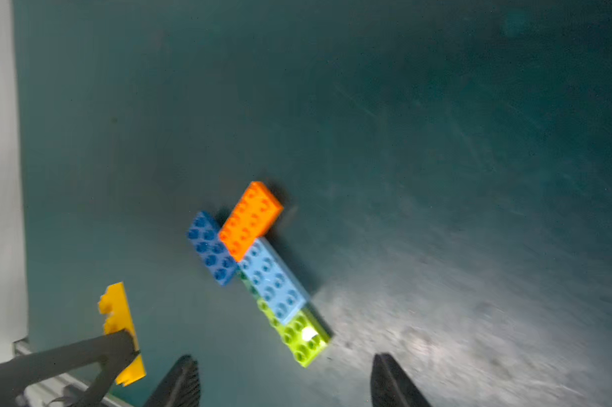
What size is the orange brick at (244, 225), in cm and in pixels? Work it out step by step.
Real size ≈ 6.4 cm
Opposite edges: (227, 249), (270, 192)
Size in pixels = √((270 - 227)² + (249 - 192)²) = 71 px
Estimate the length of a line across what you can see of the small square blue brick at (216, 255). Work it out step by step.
Real size ≈ 6.7 cm
Opposite edges: (194, 218), (230, 279)
Size in pixels = √((230 - 194)² + (279 - 218)²) = 71 px
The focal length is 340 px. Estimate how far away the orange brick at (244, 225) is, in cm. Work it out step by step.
Depth = focal length × real size / size in pixels = 340 × 6.4 / 71 = 30.6 cm
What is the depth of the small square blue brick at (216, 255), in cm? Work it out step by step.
Depth = focal length × real size / size in pixels = 340 × 6.7 / 71 = 32.1 cm
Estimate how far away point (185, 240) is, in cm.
36.8
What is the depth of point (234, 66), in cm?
32.6
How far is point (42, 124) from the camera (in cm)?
56.7
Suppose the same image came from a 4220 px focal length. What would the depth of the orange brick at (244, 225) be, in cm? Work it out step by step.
Depth = focal length × real size / size in pixels = 4220 × 6.4 / 71 = 380.4 cm
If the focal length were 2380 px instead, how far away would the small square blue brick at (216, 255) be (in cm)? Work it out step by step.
Depth = focal length × real size / size in pixels = 2380 × 6.7 / 71 = 224.6 cm
